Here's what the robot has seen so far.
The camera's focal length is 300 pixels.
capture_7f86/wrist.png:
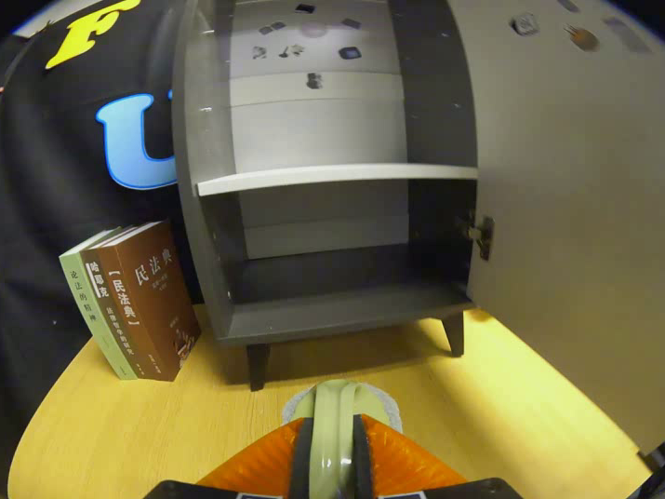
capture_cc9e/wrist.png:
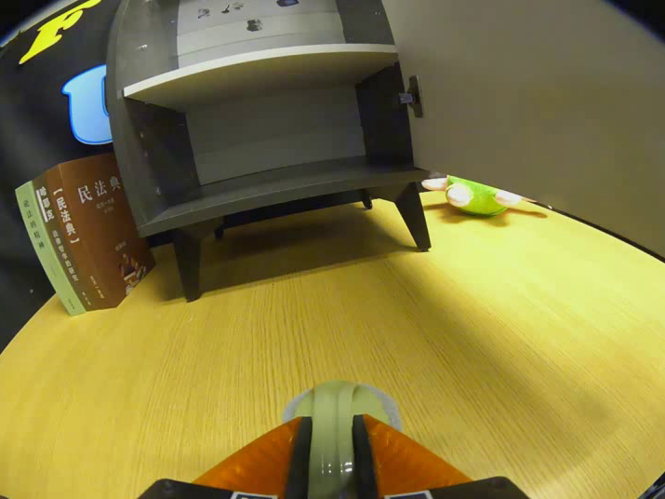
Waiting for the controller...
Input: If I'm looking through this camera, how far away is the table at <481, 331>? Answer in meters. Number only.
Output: 0.241
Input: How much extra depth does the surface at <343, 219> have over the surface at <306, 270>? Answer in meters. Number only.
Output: 0.193
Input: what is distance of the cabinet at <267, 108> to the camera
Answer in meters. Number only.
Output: 0.508
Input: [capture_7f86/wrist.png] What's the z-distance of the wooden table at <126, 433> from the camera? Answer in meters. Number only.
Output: 0.270
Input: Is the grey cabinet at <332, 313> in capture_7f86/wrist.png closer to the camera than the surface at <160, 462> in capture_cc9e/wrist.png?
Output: no
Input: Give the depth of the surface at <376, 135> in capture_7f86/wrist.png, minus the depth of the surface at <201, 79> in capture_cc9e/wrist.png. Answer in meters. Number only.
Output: 0.298
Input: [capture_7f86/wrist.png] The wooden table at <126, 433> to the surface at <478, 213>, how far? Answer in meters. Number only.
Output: 0.610
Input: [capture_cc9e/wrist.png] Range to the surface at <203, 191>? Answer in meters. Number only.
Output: 0.445
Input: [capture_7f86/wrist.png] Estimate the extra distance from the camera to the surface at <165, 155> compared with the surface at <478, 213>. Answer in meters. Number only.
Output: 0.246
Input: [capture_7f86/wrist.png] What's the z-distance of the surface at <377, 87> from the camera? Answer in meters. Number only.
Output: 0.550
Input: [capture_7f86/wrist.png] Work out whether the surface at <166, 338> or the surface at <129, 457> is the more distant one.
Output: surface at <166, 338>
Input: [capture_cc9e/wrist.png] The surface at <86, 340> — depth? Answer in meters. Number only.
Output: 0.296
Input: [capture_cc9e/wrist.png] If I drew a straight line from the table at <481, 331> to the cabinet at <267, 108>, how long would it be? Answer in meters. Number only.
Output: 0.543
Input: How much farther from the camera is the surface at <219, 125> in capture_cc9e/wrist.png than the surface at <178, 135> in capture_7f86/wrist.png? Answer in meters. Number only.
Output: 0.246
